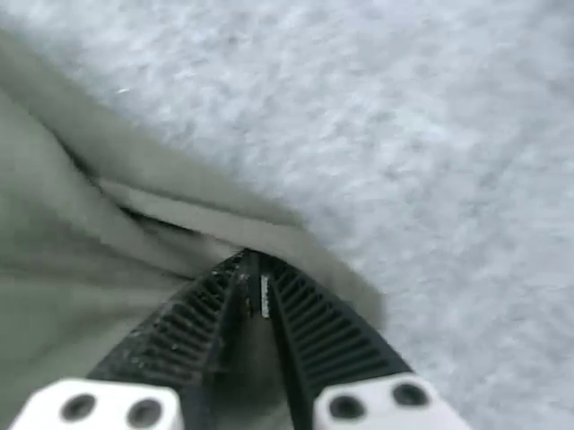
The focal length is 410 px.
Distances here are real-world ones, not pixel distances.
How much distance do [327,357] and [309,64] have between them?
8.4cm

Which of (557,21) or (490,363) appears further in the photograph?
(490,363)

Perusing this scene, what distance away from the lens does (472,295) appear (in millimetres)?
153

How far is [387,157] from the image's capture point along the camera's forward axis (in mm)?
134

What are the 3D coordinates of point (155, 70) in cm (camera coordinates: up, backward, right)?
(4.0, -11.8, -3.6)

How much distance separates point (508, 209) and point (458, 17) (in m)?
0.067

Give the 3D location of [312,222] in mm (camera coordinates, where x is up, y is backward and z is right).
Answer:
(-4, -136, 10)

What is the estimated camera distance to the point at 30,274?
4.93 inches

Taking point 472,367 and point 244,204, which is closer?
point 244,204

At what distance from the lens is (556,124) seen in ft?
0.457

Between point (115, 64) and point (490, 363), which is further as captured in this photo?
point (490, 363)

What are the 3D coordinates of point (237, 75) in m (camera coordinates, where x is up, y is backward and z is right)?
(0.040, -0.121, -0.013)

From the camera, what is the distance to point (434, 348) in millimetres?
157

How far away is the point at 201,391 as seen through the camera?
0.273ft

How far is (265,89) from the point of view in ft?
0.405

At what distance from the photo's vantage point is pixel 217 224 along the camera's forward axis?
0.127 metres

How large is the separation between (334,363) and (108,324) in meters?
0.083

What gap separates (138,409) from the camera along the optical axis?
73mm

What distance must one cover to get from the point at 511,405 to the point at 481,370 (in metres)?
0.025

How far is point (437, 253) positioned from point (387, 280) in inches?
0.79

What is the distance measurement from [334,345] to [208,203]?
0.059 metres
